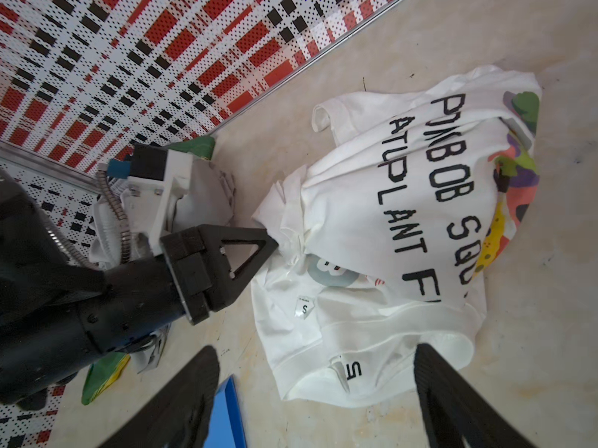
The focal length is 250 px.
Question: In terms of width, is the cloth at 390,223 smaller than 40 centimeters? Answer yes or no.
Answer: yes

Question: Camera directions only: what left/right, up/down and forward/back move takes the grey garment at 206,206 to the cloth at 390,223?
Answer: 21.7 centimeters to the right; 2.0 centimeters down; 21.0 centimeters back

